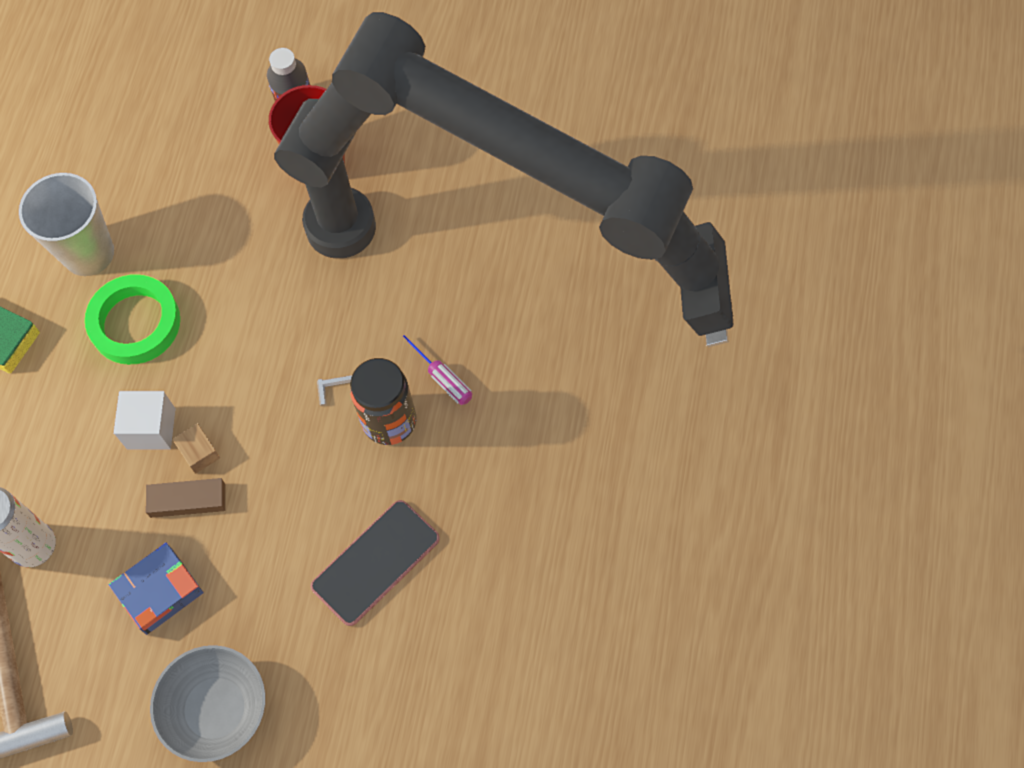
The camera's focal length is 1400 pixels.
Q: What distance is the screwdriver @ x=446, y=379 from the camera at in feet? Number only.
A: 5.3
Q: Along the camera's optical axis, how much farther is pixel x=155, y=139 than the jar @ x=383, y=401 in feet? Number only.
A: 0.9
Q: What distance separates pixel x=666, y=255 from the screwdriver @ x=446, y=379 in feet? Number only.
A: 1.3
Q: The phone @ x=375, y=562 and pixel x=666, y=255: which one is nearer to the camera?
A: pixel x=666, y=255
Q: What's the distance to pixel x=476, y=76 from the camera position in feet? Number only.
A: 5.9
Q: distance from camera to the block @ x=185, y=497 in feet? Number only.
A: 5.2
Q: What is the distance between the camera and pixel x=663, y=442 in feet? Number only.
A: 5.3
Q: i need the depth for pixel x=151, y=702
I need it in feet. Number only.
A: 4.8
